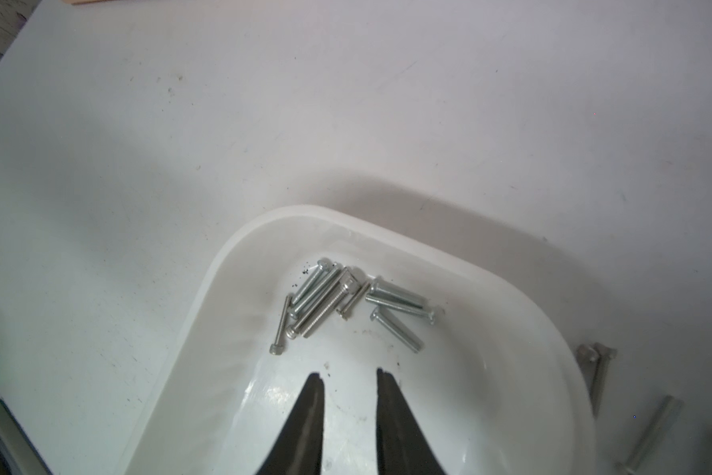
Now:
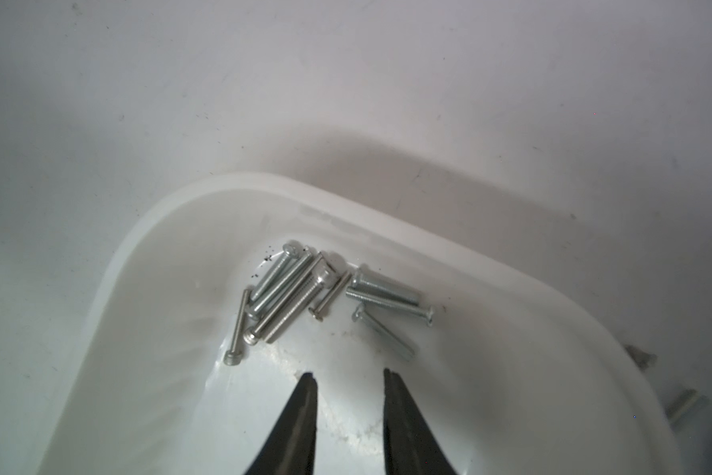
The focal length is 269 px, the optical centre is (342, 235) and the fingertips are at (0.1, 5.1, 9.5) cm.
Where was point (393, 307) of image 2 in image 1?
[403, 309]
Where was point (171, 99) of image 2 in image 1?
[235, 153]
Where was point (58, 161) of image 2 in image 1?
[150, 200]
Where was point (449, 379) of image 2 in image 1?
[447, 370]
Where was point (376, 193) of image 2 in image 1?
[389, 221]
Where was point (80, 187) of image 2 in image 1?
[164, 219]
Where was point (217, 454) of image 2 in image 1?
[259, 428]
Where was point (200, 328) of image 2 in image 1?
[253, 325]
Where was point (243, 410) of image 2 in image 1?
[282, 392]
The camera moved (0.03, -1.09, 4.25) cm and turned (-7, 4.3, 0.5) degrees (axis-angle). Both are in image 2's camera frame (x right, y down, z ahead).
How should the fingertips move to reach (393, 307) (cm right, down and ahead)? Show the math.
In image 1: (403, 309)
Lens distortion: small
Corrected for the turn = (403, 309) rotated by (7, -4.3, -0.5) degrees = (381, 273)
Parallax in y = 273 − 307 = -34 px
Pixels from centre = 273 − 235 = 38 px
Depth = (focal length × move down − pixels from centre × move ahead) / parallax = (269 × (-1.09) − 38 × 4.25) / (-34) = (-293.21 − 161.5) / (-34) = -454.71 / (-34) = 13.4 cm
Right of the camera ≈ 2.6 cm
Down from the camera ≈ 3.3 cm
From the fingertips = (right, down, depth) − fingertips = (2.6, 3.3, 13.4) − (0.1, 5.1, 9.5) = (2.5, -1.8, 3.9) cm
Between the fingers? no
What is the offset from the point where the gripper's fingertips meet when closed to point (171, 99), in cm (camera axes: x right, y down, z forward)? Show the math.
In image 1: (235, 153)
Lens distortion: small
Corrected for the turn = (235, 153) rotated by (7, -4.3, -0.5) degrees = (204, 113)
Parallax in x = 204 − 171 = 33 px
Pixels from centre = 204 − 342 = -138 px
Depth = (focal length × move right − pixels from centre × move ahead) / parallax = (269 × 0.03 − (-138) × 4.25) / 33 = (8.07 − (-586.5)) / 33 = 594.57 / 33 = 18.0 cm
Right of the camera ≈ -11.5 cm
Down from the camera ≈ -8.5 cm
From the fingertips = (right, down, depth) − fingertips = (-11.5, -8.5, 18.0) − (0.1, 5.1, 9.5) = (-11.6, -13.6, 8.5) cm
Between the fingers? no
